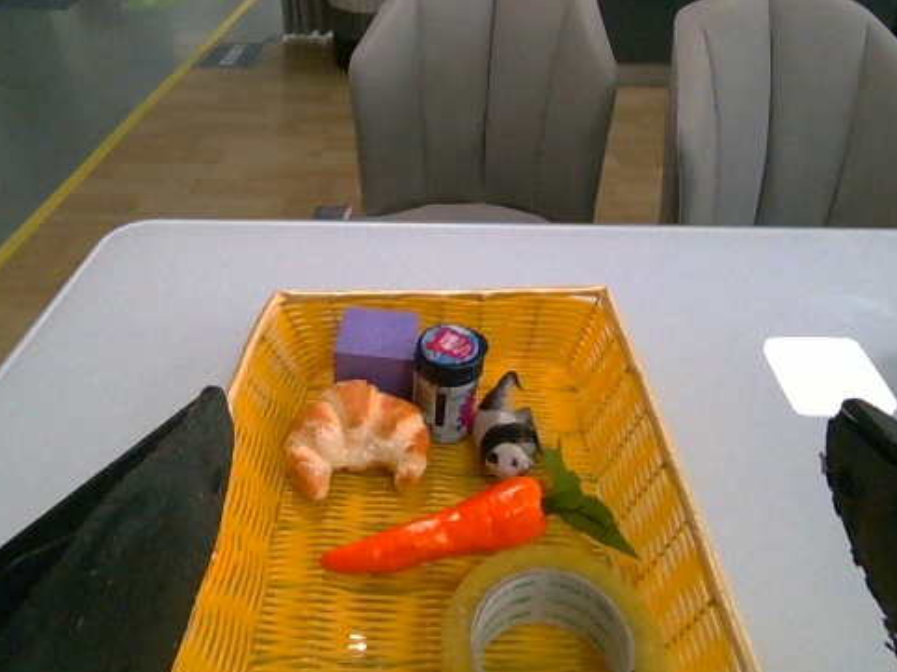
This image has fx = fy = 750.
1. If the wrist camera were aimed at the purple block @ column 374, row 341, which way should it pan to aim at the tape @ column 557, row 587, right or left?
right
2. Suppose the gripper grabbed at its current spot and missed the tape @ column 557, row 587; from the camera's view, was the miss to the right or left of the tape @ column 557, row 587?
left
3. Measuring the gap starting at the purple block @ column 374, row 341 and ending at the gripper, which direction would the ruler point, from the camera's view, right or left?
right
